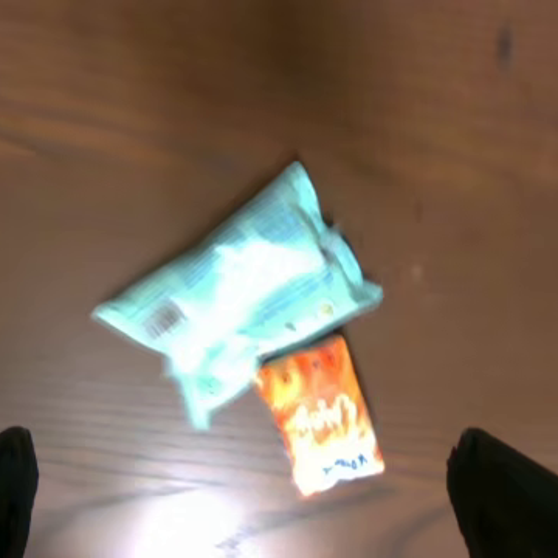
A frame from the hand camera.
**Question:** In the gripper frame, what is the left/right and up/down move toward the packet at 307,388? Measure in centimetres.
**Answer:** 3.6 right, then 9.2 down

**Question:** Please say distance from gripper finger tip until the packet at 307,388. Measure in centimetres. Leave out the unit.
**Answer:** 16.9

